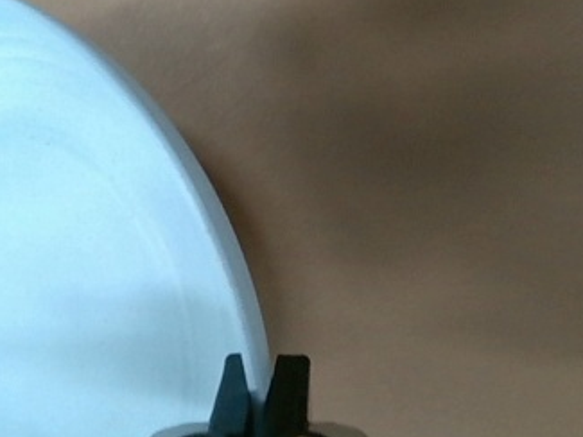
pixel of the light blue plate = (6, 282)
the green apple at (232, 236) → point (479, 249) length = Can't see any green apple.
